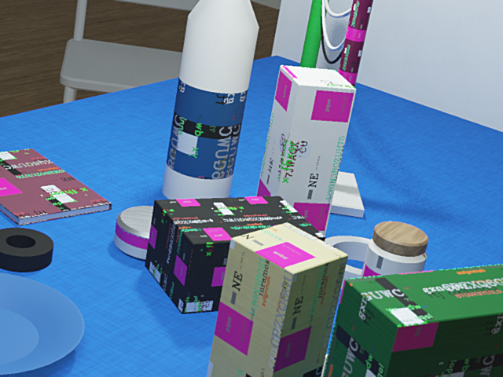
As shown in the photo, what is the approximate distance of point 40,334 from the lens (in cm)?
102.0

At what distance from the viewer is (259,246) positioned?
85.0 centimetres

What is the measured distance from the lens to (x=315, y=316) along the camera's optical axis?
2.833ft

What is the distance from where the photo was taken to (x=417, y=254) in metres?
1.102

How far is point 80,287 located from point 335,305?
0.351m

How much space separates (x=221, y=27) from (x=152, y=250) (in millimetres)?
293

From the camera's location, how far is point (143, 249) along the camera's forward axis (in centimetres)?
119.8

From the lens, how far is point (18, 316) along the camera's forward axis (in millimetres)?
1044

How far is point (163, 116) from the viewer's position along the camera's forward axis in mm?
1681

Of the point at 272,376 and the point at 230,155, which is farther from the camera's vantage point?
the point at 230,155

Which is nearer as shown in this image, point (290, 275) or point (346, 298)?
point (346, 298)

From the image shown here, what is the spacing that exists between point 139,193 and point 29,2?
13.988 feet

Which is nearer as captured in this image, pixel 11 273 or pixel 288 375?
pixel 288 375

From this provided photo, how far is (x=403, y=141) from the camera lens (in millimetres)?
1769

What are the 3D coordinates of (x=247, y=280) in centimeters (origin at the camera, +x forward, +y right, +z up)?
(85.1, -0.3, -7.2)

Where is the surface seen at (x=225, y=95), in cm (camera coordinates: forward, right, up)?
(132.0, -3.2, 11.4)

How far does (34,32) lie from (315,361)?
4263mm
